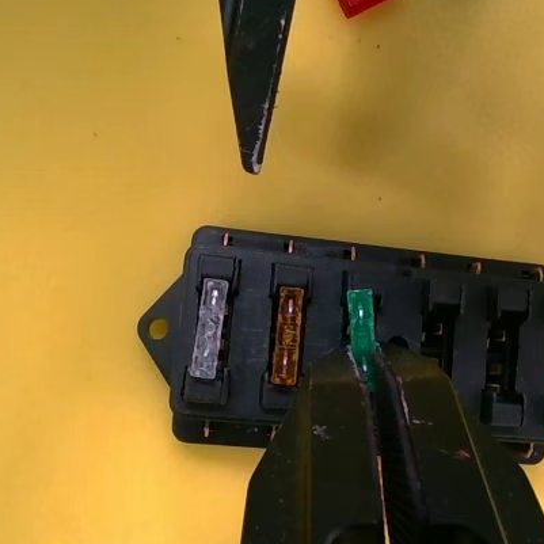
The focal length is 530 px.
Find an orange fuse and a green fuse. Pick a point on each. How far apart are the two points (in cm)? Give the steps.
Orange fuse: at (288, 346), depth ≈ 11.3 cm
Green fuse: at (358, 328), depth ≈ 10.6 cm
Difference across the image ≈ 1.5 cm
Depth difference = 11.3 − 10.6 = 0.7 cm
Total distance = √(difference across the image² + depth difference²) = √(1.5² + 0.7²) = 1.7 cm
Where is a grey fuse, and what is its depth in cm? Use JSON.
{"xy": [212, 331], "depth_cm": 10.9}
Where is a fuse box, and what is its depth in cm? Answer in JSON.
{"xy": [247, 334], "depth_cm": 11.3}
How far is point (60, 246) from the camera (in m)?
0.127
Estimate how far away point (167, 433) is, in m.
0.127
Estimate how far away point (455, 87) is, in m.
0.144
